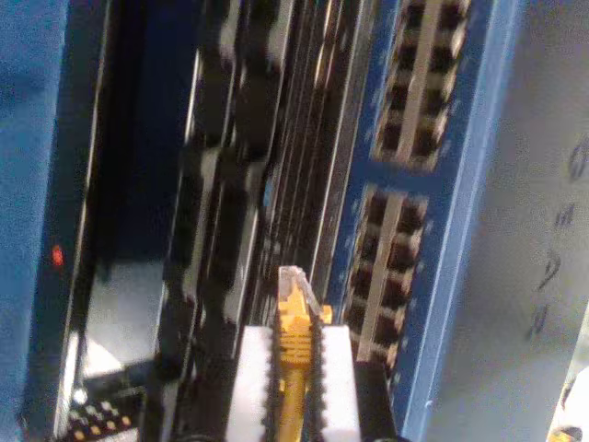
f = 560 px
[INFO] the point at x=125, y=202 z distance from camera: 361 mm.
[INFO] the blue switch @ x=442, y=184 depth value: 186 mm.
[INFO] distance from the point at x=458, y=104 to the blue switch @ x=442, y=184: 26 mm.
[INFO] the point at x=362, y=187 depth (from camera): 205 mm.
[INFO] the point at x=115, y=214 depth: 358 mm.
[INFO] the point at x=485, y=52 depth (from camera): 178 mm.
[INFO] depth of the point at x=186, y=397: 256 mm.
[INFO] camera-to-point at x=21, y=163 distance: 339 mm.
